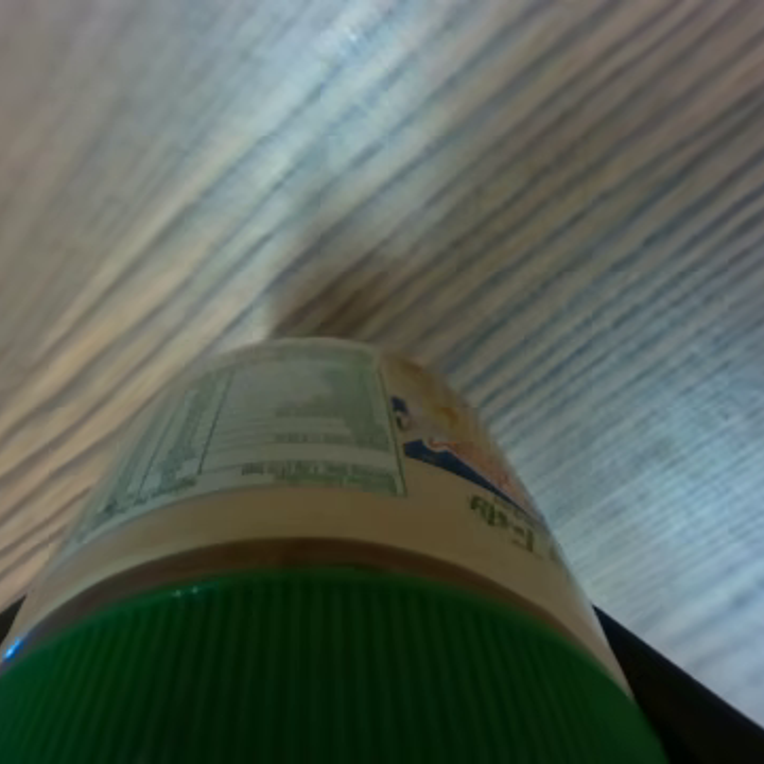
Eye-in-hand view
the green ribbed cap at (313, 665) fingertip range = 4.2 centimetres.
